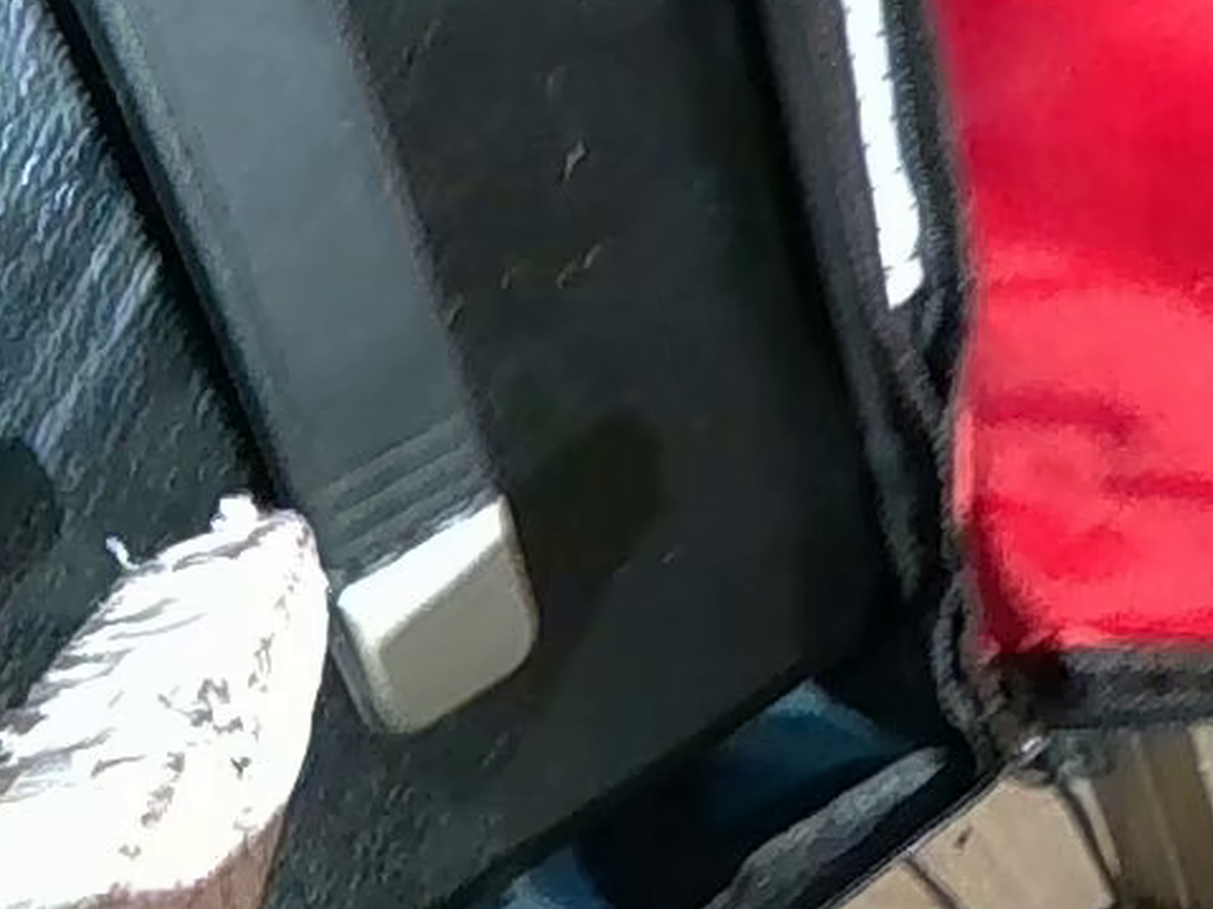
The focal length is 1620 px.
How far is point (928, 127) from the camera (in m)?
0.25
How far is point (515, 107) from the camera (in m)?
0.22
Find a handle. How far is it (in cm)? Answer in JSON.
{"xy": [284, 241], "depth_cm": 18.3}
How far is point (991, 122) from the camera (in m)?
0.25
